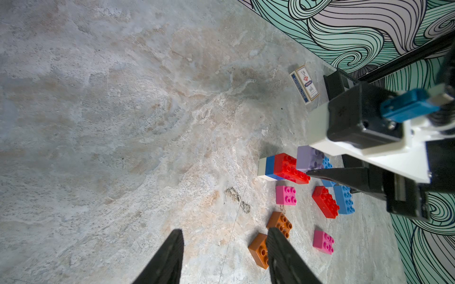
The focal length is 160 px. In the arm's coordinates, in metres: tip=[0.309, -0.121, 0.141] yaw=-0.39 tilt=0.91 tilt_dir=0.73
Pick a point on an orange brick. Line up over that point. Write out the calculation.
Orange brick: pixel (258, 248)
Going straight down, the gripper lands at: (173, 215)
Error right in the image: about 0.130 m
Error up in the image: about -0.047 m
Image right, in the arm's axes = (cos(yaw), sin(yaw)) = (cos(-0.39), sin(-0.39)) = (0.925, -0.380)
Image up, in the arm's axes = (-sin(yaw), cos(yaw)) = (0.380, 0.925)
Move = error right * image right + error up * image up = 0.130 * (0.925, -0.380) + (-0.047) * (0.380, 0.925) = (0.102, -0.093) m
New position = tip + move = (0.309, -0.121) + (0.102, -0.093) = (0.411, -0.214) m
Length of the move = sqrt(0.102^2 + (-0.093)^2) = 0.138 m
Lined up before moving (within 0.02 m)? 0.138 >= 0.02, so no
